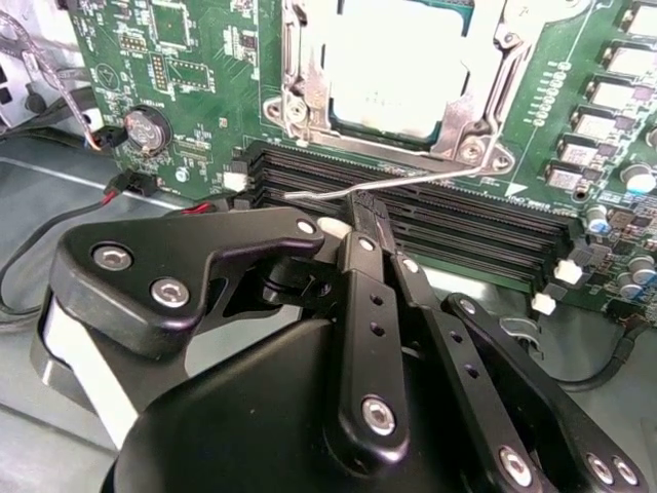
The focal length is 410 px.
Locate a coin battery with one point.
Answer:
(148, 130)

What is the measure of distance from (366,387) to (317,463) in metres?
0.015

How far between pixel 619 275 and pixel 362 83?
0.134 m

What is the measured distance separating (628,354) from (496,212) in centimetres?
7.8

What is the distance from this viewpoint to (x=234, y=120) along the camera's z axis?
182 millimetres

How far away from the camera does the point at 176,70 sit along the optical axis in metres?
0.175

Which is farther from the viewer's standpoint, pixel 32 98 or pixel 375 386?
pixel 32 98

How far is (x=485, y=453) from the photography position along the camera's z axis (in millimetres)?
67

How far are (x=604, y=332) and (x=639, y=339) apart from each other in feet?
0.049

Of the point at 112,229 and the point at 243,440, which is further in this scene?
the point at 112,229

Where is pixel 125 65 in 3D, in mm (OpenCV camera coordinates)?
(-91, -81, 181)

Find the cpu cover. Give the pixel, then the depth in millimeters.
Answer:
(307, 72), 150 millimeters

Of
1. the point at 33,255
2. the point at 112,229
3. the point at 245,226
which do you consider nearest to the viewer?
the point at 112,229

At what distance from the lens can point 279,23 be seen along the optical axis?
0.148m

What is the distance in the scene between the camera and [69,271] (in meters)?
0.068

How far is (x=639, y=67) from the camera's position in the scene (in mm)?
118

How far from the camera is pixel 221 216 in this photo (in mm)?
100

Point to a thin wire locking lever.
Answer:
(442,176)

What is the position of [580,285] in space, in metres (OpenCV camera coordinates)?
(0.108, 0.017, 0.171)

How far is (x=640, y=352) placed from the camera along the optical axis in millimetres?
175
